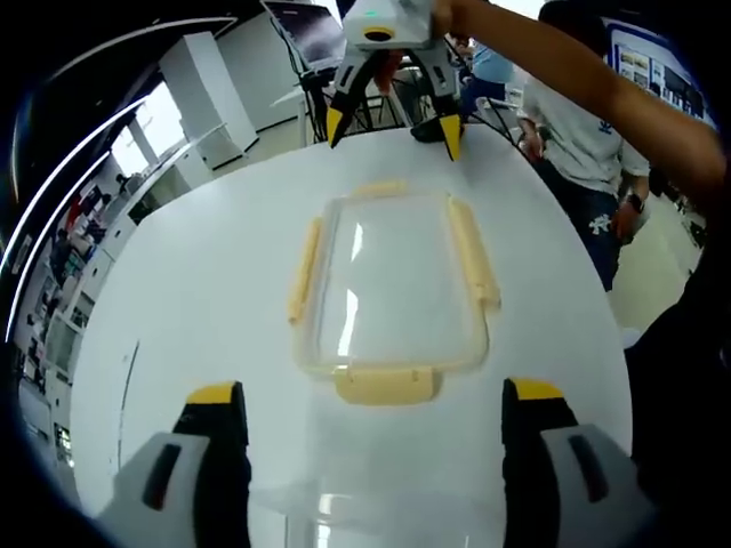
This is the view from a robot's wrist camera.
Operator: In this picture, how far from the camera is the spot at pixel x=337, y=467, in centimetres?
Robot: 11.8 cm.
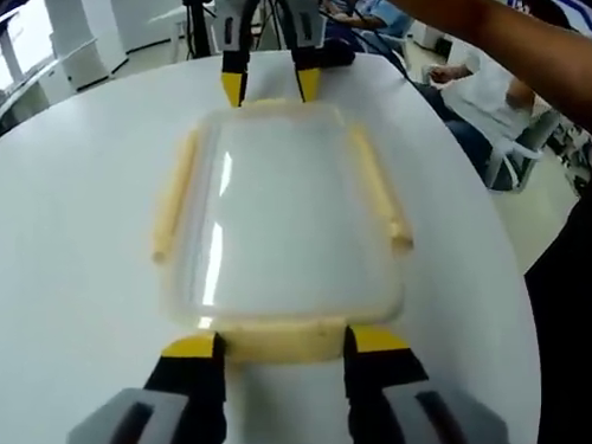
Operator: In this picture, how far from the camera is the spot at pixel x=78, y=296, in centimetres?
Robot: 12.4 cm.
